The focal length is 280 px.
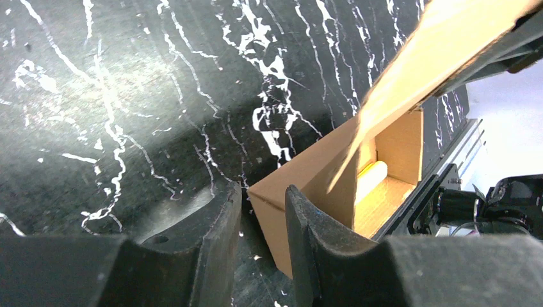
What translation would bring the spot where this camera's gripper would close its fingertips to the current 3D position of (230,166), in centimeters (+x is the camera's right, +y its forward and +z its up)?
(-2.8, 8.0, 0.9)

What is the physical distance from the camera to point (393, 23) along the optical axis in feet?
1.282

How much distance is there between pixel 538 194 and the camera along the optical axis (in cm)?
36.3

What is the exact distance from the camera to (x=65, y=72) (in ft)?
0.525

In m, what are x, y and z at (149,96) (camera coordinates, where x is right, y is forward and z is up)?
(-0.080, 0.189, 0.041)

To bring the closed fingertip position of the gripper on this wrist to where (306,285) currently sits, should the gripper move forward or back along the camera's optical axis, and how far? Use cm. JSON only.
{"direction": "back", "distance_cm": 7.3}

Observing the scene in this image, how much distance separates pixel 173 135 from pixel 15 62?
93 millimetres

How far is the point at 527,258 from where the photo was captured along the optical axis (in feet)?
0.105

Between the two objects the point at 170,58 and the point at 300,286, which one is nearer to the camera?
the point at 300,286

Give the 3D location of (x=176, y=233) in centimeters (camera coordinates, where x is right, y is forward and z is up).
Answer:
(-2.6, 8.1, -2.3)

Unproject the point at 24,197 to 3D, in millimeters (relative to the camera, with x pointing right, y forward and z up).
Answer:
(-133, 150, -23)

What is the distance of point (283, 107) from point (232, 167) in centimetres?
7.8

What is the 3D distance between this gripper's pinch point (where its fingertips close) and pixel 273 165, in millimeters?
109

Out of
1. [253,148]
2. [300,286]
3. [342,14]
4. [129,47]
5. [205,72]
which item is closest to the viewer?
[300,286]

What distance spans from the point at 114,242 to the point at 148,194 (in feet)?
0.552

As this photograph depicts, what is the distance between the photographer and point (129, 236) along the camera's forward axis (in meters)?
0.182

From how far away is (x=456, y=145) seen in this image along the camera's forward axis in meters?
0.554

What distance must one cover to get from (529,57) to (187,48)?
0.267 m

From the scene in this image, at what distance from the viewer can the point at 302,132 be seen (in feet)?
0.922

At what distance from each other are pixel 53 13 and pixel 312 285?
19.6cm

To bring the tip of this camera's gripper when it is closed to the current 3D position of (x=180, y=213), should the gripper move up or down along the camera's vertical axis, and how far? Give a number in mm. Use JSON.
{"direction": "down", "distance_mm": 25}

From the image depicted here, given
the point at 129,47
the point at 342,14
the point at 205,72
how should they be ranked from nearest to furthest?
the point at 129,47 → the point at 205,72 → the point at 342,14

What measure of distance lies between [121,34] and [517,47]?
0.266m

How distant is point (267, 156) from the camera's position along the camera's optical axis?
0.253m

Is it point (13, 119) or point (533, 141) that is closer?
point (13, 119)

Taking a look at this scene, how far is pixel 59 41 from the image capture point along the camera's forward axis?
0.158 meters

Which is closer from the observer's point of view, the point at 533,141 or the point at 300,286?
the point at 300,286
